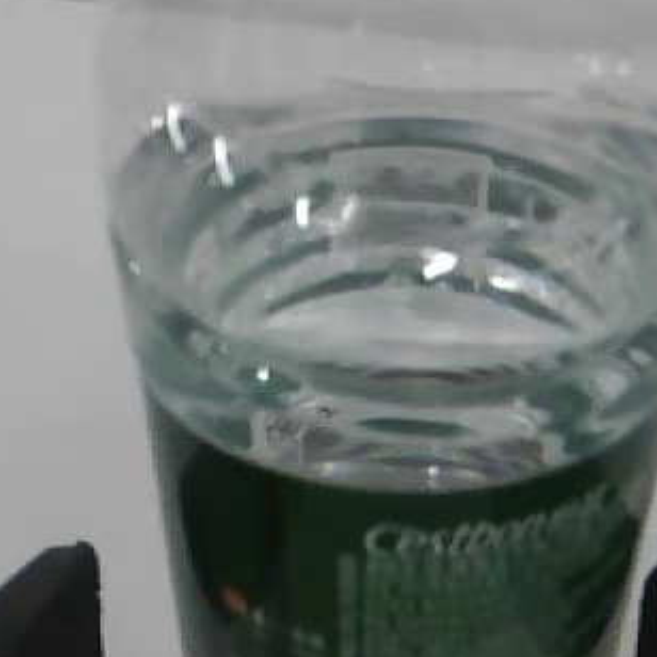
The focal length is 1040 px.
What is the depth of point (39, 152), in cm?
31.4
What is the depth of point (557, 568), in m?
0.102
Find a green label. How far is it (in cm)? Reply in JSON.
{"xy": [402, 651], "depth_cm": 10.4}
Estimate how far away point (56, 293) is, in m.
0.256
